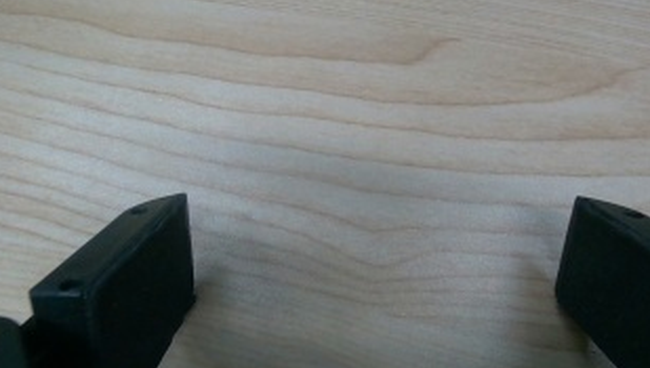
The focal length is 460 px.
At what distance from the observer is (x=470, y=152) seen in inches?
4.67

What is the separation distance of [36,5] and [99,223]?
0.284 feet

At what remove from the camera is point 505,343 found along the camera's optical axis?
0.309 feet

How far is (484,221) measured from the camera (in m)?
0.109

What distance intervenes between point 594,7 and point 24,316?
17.9cm

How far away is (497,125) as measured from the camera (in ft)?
0.402

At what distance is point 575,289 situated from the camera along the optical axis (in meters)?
0.085

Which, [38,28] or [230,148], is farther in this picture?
[38,28]

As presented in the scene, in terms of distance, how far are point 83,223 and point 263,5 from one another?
0.085 metres

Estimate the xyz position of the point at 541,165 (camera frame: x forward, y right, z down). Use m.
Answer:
(0.116, 0.055, -0.005)

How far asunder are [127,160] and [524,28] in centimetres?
12.2

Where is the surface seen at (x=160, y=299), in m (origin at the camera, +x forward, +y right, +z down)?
(0.077, -0.028, 0.020)

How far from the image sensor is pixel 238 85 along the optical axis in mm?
131

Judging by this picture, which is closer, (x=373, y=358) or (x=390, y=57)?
(x=373, y=358)

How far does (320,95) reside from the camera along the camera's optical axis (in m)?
0.128

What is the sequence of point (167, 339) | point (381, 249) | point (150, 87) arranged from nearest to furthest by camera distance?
point (167, 339), point (381, 249), point (150, 87)

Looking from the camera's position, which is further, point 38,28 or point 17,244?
point 38,28

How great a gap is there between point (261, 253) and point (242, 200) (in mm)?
15

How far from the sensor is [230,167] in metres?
0.117

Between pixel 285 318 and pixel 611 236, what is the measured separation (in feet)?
0.210

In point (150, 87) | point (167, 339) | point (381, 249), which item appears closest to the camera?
point (167, 339)

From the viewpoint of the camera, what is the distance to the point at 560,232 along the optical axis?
10.7 centimetres

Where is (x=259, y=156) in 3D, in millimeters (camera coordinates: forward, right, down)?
(119, -17, -7)
